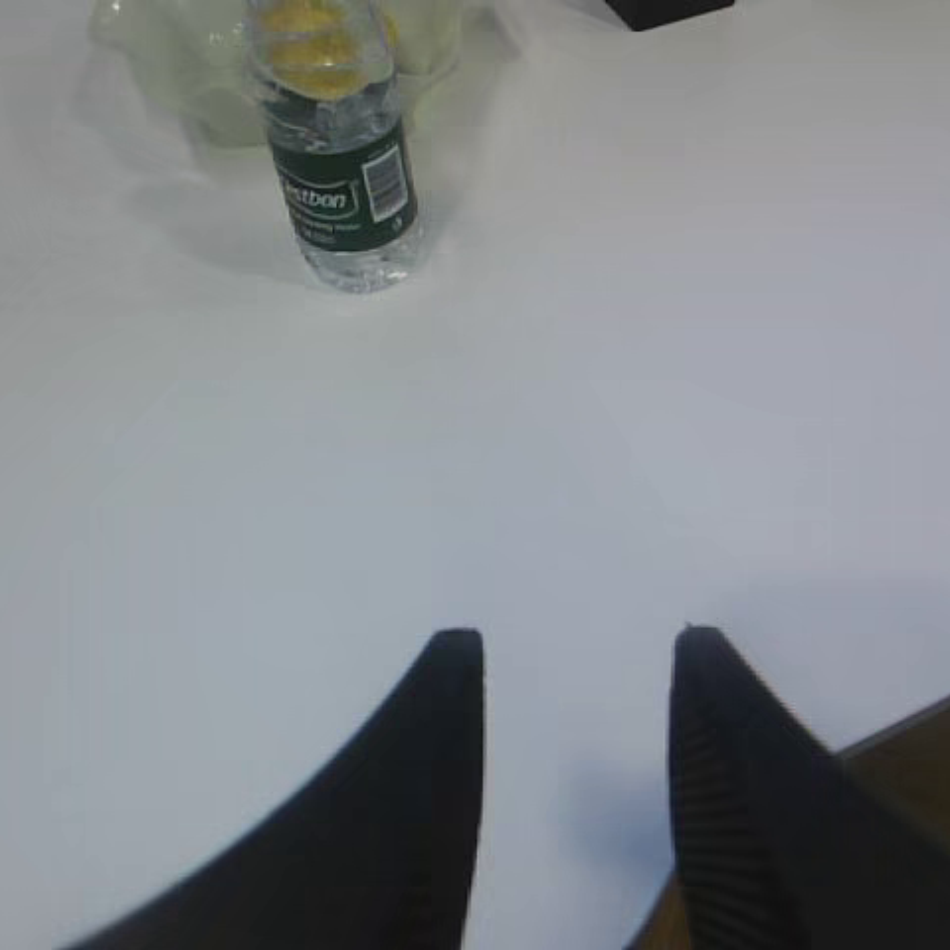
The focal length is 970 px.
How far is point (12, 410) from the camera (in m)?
0.427
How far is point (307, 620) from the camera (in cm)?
36.3
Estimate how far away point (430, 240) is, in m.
0.488
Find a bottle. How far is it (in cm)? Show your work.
Position in the image: (323, 50)
Edge pixels: (271, 151), (403, 132)
Size in pixels = sqrt((403 - 271)**2 + (151 - 132)**2) = 133 px
True size ~ 5.5 cm
Distance from the camera = focal length * true size / size in pixels = 970 * 5.5 / 133 = 40.1 cm
